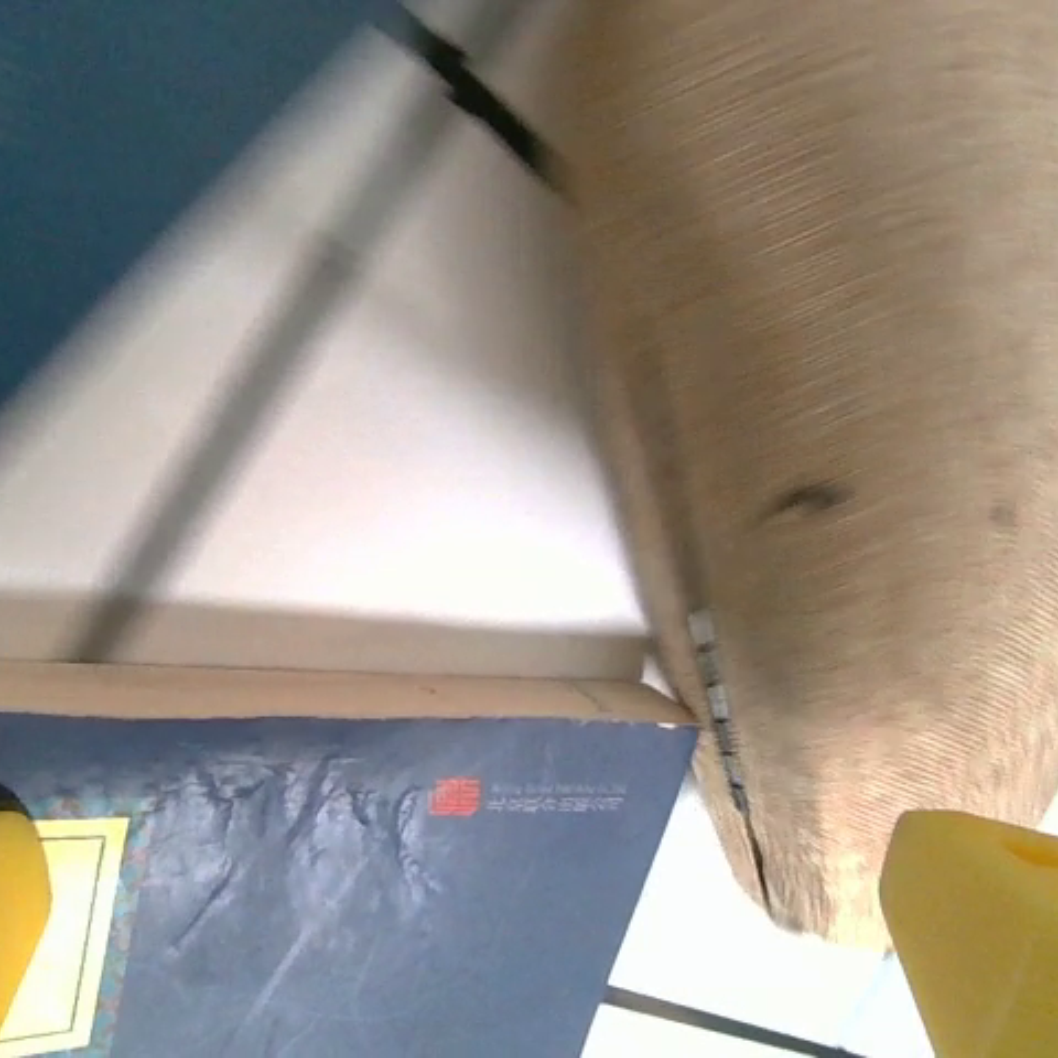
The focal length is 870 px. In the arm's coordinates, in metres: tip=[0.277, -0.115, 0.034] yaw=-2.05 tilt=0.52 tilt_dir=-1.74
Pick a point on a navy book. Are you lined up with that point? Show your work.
Navy book: at (338, 882)
Going straight down, the gripper lands at: (385, 765)
Error right in the image ≈ -0.007 m
Error up in the image ≈ -0.016 m
Image right, in the arm's axes = (cos(yaw), sin(yaw)) = (cos(-2.05), sin(-2.05)) = (-0.461, -0.887)
Image up, in the arm's axes = (-sin(yaw), cos(yaw)) = (0.887, -0.461)
Move = error right * image right + error up * image up = -0.007 * (-0.461, -0.887) + (-0.016) * (0.887, -0.461) = (-0.011, 0.014) m
Goal = tip + move = (0.277, -0.115) + (-0.011, 0.014) = (0.266, -0.101) m
Length of the move = sqrt((-0.011)^2 + 0.014^2) = 0.018 m
Lined up (within 0.02 m)? 0.018 < 0.02, so yes
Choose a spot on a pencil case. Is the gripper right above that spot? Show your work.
Pencil case: at (849, 397)
Going straight down, the gripper lands at: (385, 765)
Error right in the image ≈ 0.044 m
Error up in the image ≈ 0.046 m
Image right, in the arm's axes = (cos(yaw), sin(yaw)) = (cos(-2.05), sin(-2.05)) = (-0.461, -0.887)
Image up, in the arm's axes = (-sin(yaw), cos(yaw)) = (0.887, -0.461)
Move = error right * image right + error up * image up = 0.044 * (-0.461, -0.887) + 0.046 * (0.887, -0.461) = (0.021, -0.060) m
Goal = tip + move = (0.277, -0.115) + (0.021, -0.060) = (0.298, -0.175) m
Length of the move = sqrt(0.021^2 + (-0.060)^2) = 0.064 m
Lined up (within 0.02 m)? 0.064 >= 0.02, so no
